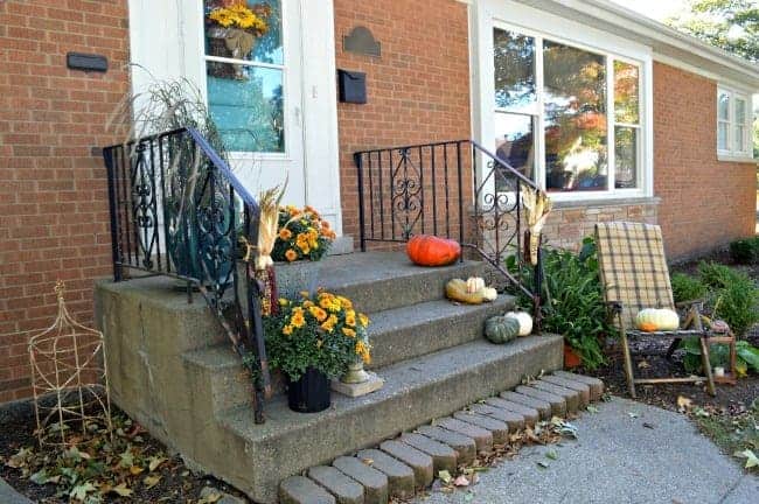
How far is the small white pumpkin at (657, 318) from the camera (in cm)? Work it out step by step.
Opposite edges: (635, 320), (679, 320)
Real size ≈ 27.6 cm
Size in pixels = 679 - 635 = 44 px
Focal length ≈ 640 px
Depth = focal length * real size / size in pixels = 640 * 27.6 / 44 = 401.5 cm
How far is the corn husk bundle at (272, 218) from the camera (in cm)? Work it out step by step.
Opposite edges: (275, 186), (259, 271)
Real size ≈ 32.1 cm
Size in pixels = sqrt((275 - 259)^2 + (271 - 186)^2) = 86 px
Depth = focal length * real size / size in pixels = 640 * 32.1 / 86 = 238.9 cm
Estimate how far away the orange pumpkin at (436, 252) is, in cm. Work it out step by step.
Opposite edges: (406, 250), (461, 250)
Real size ≈ 35.1 cm
Size in pixels = 461 - 406 = 55 px
Depth = focal length * real size / size in pixels = 640 * 35.1 / 55 = 408.4 cm
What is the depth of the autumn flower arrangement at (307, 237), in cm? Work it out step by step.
Opposite edges: (276, 237), (335, 237)
Real size ≈ 27.7 cm
Size in pixels = 335 - 276 = 59 px
Depth = focal length * real size / size in pixels = 640 * 27.7 / 59 = 300.5 cm
